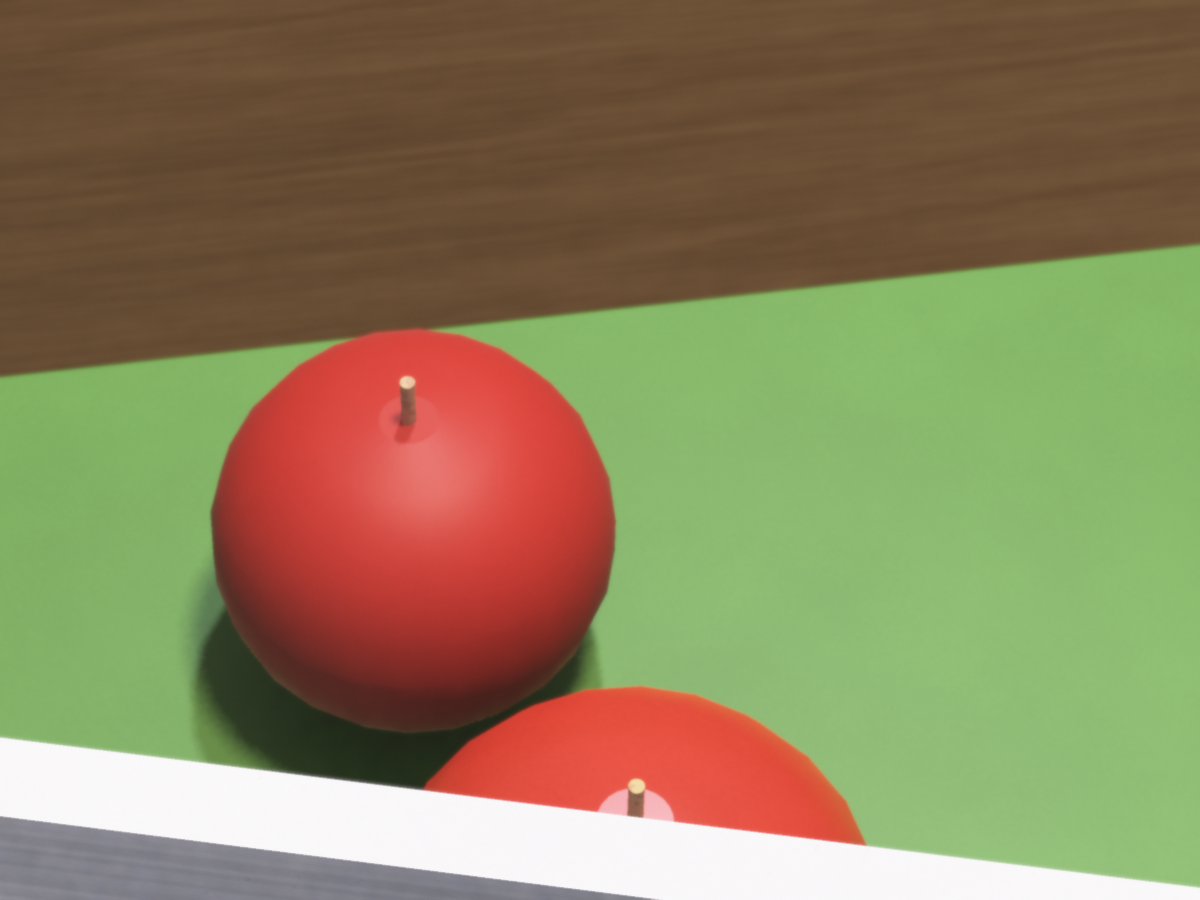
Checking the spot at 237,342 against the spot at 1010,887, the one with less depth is the spot at 1010,887.
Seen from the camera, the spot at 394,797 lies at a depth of 0.48 metres.
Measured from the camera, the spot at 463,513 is 0.64 metres away.
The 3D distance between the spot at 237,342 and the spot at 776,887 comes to 0.62 metres.
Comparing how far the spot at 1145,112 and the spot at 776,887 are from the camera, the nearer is the spot at 776,887.
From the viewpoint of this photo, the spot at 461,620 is 0.64 metres away.
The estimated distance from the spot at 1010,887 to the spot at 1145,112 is 0.60 metres.
